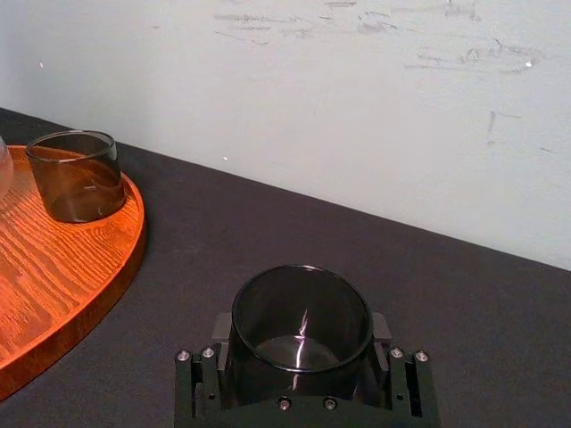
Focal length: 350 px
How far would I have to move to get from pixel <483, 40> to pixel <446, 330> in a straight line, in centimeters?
21.8
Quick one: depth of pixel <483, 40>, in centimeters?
26.5
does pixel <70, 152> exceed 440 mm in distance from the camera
no
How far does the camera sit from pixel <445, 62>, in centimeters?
28.2
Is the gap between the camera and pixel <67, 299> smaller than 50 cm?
yes
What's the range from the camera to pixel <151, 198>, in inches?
14.0
